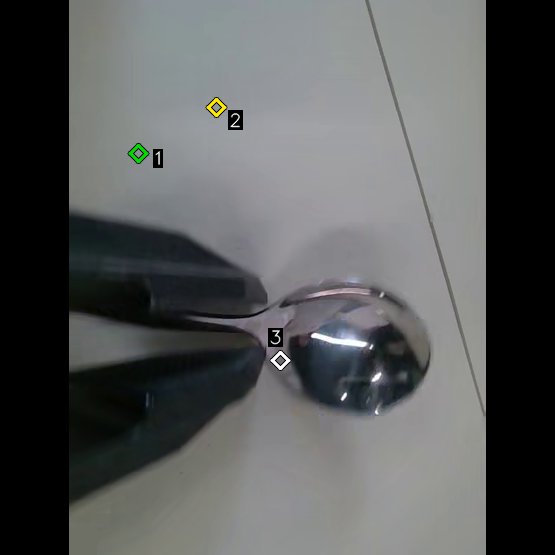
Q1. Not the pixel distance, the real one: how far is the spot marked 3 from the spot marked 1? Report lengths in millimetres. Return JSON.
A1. {"result_mm": 69}

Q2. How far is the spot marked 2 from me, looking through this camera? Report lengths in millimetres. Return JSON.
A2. {"result_mm": 101}

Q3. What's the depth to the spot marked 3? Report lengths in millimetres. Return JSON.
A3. {"result_mm": 101}

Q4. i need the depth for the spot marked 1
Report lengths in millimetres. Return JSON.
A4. {"result_mm": 88}

